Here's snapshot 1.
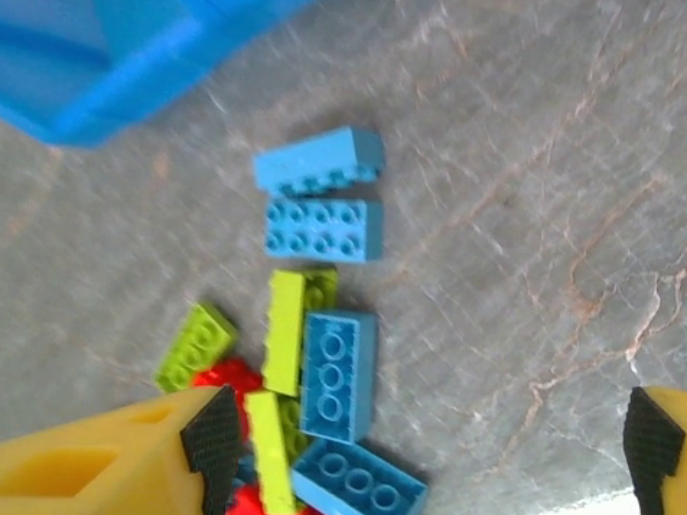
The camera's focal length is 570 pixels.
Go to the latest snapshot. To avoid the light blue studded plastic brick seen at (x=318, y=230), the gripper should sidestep right.
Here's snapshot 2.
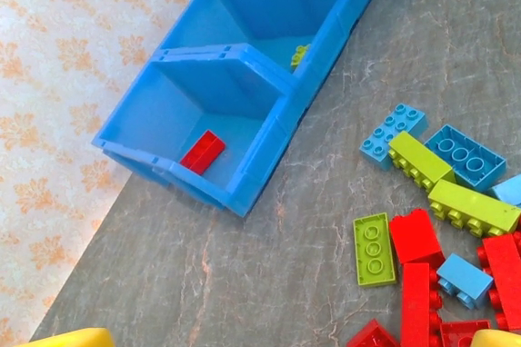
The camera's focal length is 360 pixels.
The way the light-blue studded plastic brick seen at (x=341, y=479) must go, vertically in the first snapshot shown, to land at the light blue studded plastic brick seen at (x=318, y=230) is up.
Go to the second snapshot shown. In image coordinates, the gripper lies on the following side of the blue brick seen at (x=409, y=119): left.
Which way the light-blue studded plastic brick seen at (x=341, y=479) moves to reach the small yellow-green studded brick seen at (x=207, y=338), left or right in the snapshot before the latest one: left.
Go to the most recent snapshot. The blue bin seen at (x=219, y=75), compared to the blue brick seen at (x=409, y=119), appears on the left side in the image.
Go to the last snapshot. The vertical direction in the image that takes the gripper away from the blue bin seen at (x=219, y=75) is down.
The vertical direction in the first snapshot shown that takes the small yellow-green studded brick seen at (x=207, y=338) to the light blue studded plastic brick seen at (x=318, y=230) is up.
